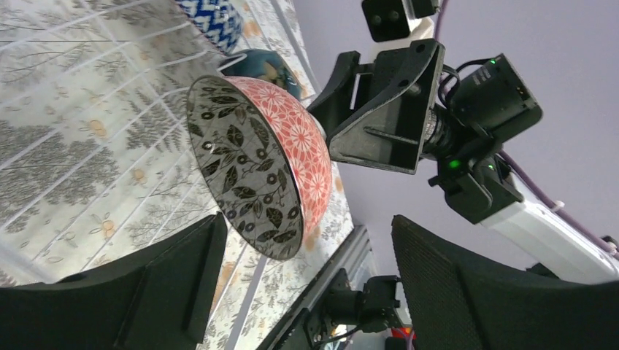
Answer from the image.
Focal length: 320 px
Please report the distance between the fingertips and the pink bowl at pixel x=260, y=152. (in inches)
About 3.9 in.
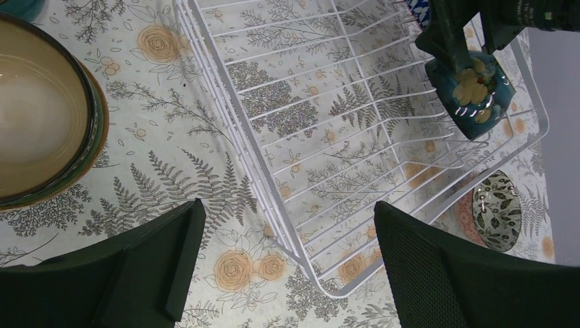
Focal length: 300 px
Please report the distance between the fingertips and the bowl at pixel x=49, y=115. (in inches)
About 6.0 in.
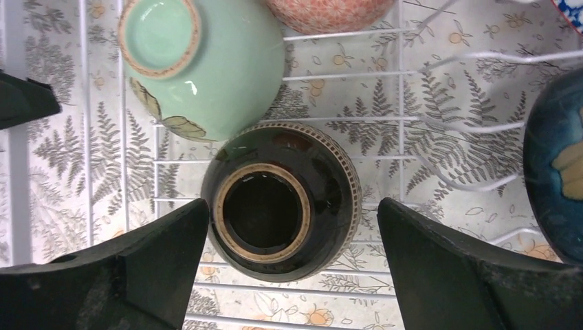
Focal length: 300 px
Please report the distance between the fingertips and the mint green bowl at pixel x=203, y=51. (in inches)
About 3.8 in.
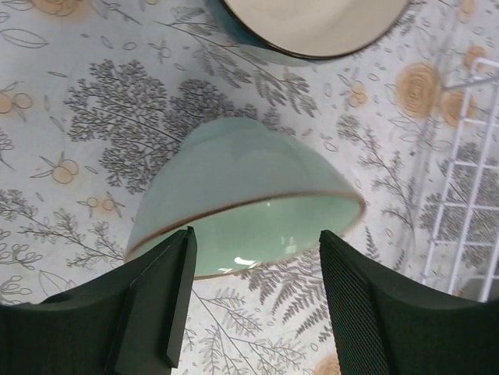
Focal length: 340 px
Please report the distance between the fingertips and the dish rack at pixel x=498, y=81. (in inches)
About 9.1 in.
